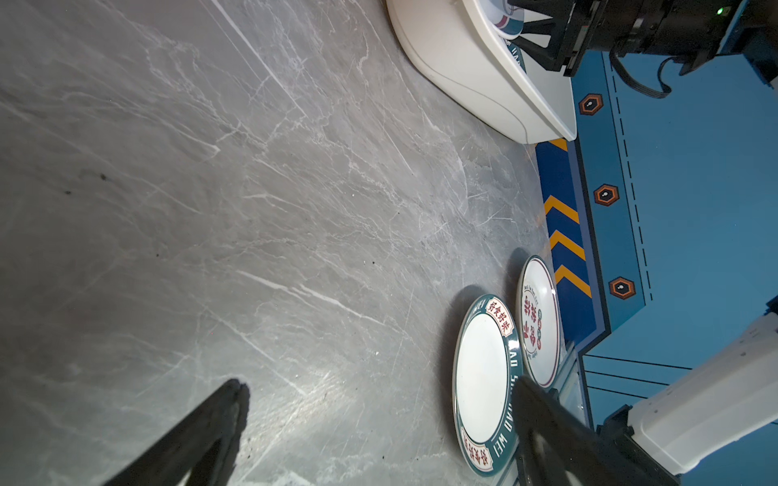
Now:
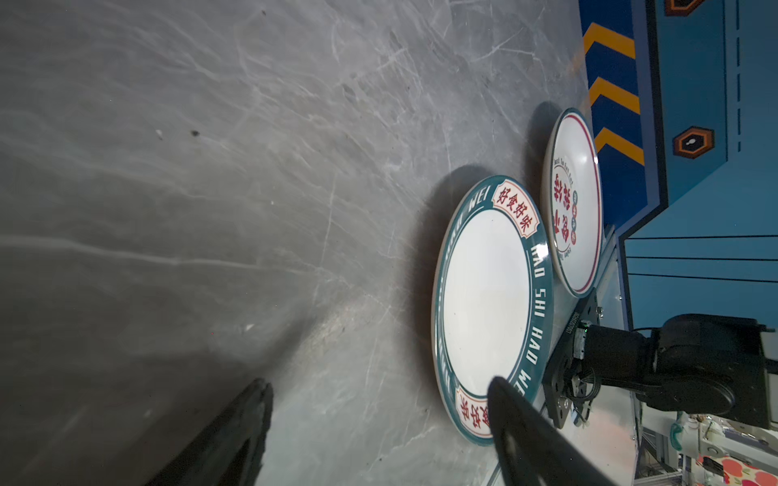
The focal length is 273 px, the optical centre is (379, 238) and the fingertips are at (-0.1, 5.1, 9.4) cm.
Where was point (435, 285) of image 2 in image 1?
[455, 353]
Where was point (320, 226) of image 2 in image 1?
[406, 309]
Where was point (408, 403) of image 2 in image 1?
[433, 428]
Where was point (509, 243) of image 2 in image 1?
[494, 339]
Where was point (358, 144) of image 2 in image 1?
[424, 270]
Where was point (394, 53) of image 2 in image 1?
[442, 225]
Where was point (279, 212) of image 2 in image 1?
[393, 299]
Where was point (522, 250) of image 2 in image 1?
[502, 345]
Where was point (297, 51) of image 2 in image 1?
[407, 227]
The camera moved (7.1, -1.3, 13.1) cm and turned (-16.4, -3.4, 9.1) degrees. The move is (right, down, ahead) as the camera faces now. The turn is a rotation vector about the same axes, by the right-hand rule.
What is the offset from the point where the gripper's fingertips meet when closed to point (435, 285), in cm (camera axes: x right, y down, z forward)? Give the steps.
In image 1: (455, 353)
Lens distortion: small
Corrected for the turn = (455, 353) rotated by (16.4, 3.4, -9.1) degrees = (477, 257)
Shift in x = 477 − 435 = 42 px
Pixels from centre = 477 − 379 = 98 px
Depth = (focal length × move right − pixels from centre × move ahead) ÷ shift = (273 × 7.1 − 98 × 13.1) ÷ 42 = (1938.3 − 1283.8) ÷ 42 = 654.5 ÷ 42 = 15.6 cm
Right of the camera ≈ 3.2 cm
Down from the camera ≈ 2.5 cm
From the fingertips = (right, down, depth) − fingertips = (3.2, 2.5, 15.6) − (-0.1, 5.1, 9.4) = (3.3, -2.6, 6.2) cm
Would the fingertips close on that exact spot? no
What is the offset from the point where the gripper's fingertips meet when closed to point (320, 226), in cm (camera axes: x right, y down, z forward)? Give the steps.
In image 1: (406, 309)
Lens distortion: small
Corrected for the turn = (406, 309) rotated by (16.4, 3.4, -9.1) degrees = (426, 224)
Shift in x = 426 − 320 = 106 px
Pixels from centre = 426 − 379 = 47 px
Depth = (focal length × move right − pixels from centre × move ahead) ÷ shift = (273 × 7.1 − 47 × 13.1) ÷ 106 = (1938.3 − 615.7) ÷ 106 = 1322.6 ÷ 106 = 12.5 cm
Right of the camera = (x − centre x) × depth ÷ focal length = (320 − 379) × 12.5 ÷ 273 = -2.7 cm
Down from the camera = (y − centre y) × depth ÷ focal length = (226 − 238) × 12.5 ÷ 273 = -0.5 cm
From the fingertips = (right, down, depth) − fingertips = (-2.7, -0.5, 12.5) − (-0.1, 5.1, 9.4) = (-2.6, -5.6, 3.1) cm
Would the fingertips close on that exact spot? no
